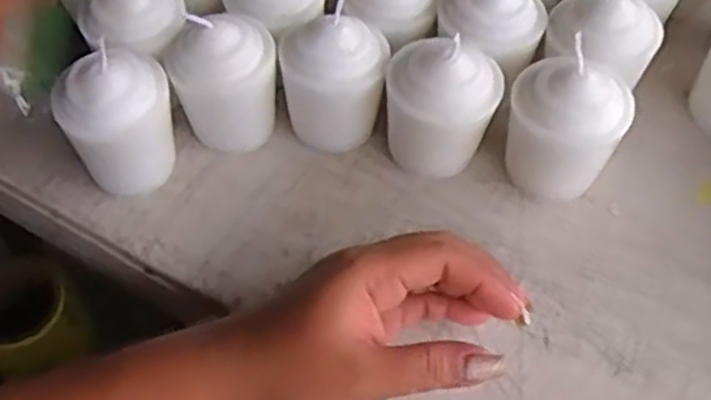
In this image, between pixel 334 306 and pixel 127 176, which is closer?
pixel 334 306

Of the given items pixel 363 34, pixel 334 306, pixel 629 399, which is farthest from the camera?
pixel 363 34

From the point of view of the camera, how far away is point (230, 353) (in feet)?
1.107

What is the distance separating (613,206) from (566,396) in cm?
11.3

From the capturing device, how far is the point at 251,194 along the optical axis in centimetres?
43.9

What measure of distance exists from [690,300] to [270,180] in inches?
8.81

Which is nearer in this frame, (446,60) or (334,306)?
(334,306)

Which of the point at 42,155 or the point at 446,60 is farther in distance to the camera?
the point at 42,155

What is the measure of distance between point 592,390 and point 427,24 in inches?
8.33

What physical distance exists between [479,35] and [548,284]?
0.133 meters

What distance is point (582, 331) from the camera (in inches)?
15.62

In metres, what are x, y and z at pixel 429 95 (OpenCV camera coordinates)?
(0.036, -0.051, 0.395)

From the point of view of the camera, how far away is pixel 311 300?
337mm

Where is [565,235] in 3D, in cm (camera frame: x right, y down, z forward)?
(11.0, 1.9, 42.8)

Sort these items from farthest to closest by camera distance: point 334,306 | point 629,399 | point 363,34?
point 363,34 → point 629,399 → point 334,306

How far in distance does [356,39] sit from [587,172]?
0.447 feet

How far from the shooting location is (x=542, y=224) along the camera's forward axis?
43.2 cm

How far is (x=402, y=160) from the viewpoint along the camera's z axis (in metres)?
0.443

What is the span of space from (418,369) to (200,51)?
0.193 meters

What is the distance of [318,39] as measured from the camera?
41.2 centimetres

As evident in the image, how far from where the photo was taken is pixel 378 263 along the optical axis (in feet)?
1.115

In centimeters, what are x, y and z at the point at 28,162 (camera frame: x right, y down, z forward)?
(-18.7, -2.2, 44.5)

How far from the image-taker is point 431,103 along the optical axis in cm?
39.5
